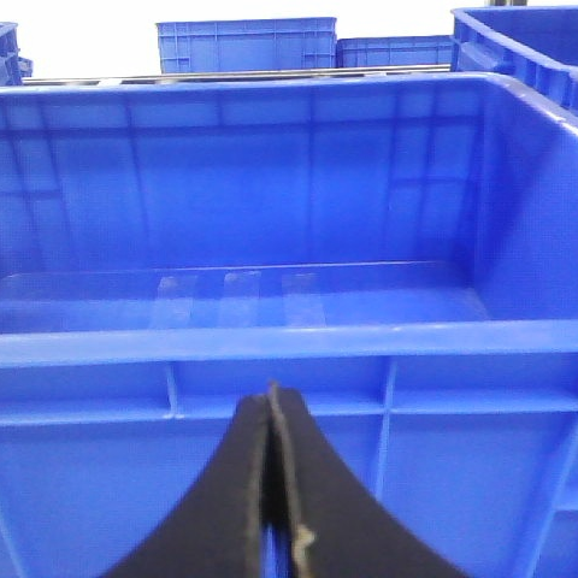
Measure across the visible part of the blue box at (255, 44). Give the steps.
Physical size ≈ 42.0 cm
Edge pixels: (159, 48), (334, 42)
Size in pixels = √((334 − 159)² + (48 − 42)²) = 175 px
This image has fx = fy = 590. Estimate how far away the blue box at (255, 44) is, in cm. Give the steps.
Distance = focal length × physical size / size in pixels = 590 × 42.0 / 175 = 141.6 cm
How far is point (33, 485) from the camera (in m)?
0.212
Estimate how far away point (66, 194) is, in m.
0.480
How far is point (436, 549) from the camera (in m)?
0.232
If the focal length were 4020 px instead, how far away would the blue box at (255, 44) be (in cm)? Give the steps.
Distance = focal length × physical size / size in pixels = 4020 × 42.0 / 175 = 964.8 cm
